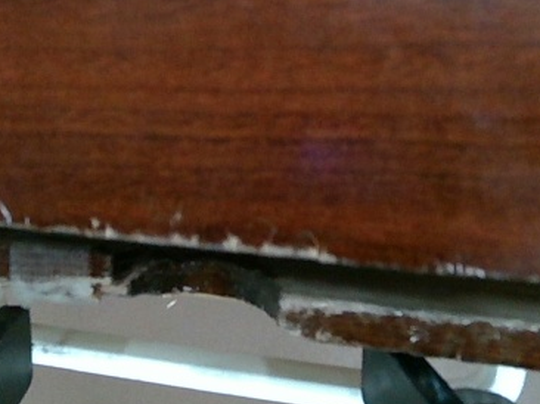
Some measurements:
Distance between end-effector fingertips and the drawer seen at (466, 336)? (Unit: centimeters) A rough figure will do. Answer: 8cm
